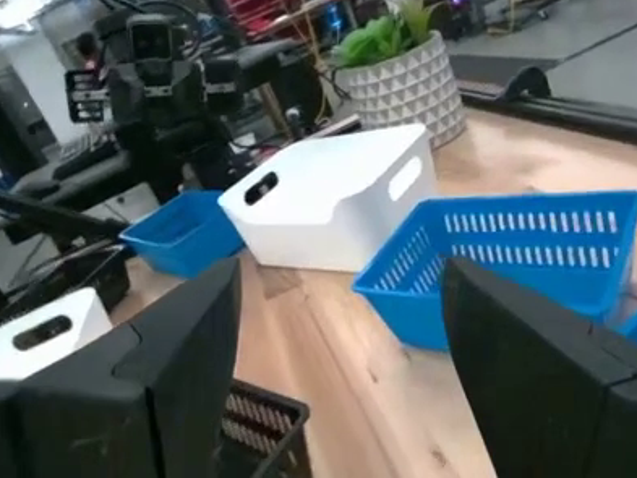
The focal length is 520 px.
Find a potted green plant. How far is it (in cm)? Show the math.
Location: (394, 75)
Edge pixels: (343, 87), (447, 56)
Size in the image = √((447 − 343)² + (87 − 56)²) = 109 px
Actual size ≈ 13.3 cm
Distance from the camera = focal length × actual size ÷ size in the image = 520 × 13.3 ÷ 109 = 63.4 cm
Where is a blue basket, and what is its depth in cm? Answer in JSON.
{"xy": [553, 240], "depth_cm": 35.3}
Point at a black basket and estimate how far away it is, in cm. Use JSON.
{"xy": [265, 415], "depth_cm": 29.3}
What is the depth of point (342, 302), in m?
0.42
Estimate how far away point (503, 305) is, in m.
0.08
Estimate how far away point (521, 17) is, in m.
3.93
